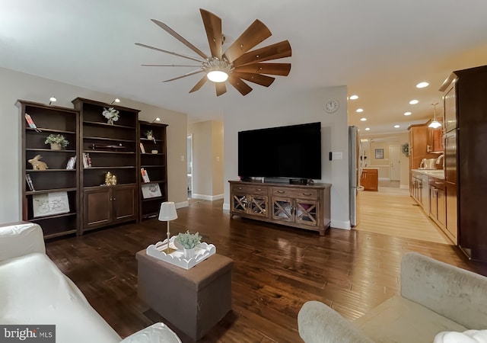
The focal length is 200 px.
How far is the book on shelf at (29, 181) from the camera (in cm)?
297.9
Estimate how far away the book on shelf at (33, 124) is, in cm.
293.5
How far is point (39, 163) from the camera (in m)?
3.059
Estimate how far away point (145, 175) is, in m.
4.348
